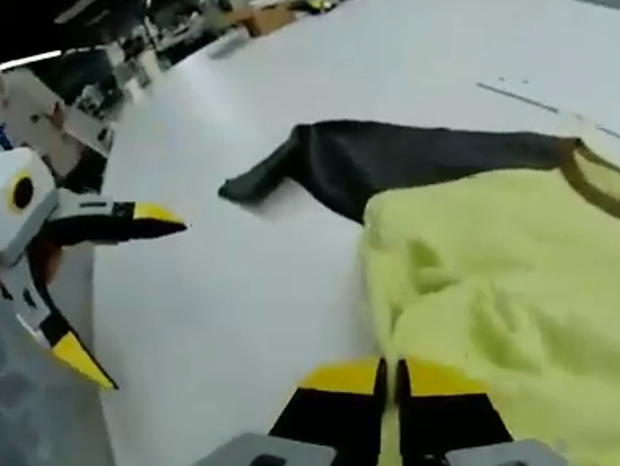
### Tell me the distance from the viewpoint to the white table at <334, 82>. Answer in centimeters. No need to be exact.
50 cm

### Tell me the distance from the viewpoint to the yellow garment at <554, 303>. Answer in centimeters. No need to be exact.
15 cm

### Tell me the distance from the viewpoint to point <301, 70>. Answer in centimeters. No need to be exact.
61 cm

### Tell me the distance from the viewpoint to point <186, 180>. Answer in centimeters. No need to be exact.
47 cm

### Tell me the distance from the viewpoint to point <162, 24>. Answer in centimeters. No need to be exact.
445 cm

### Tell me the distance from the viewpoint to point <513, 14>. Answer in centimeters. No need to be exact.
50 cm

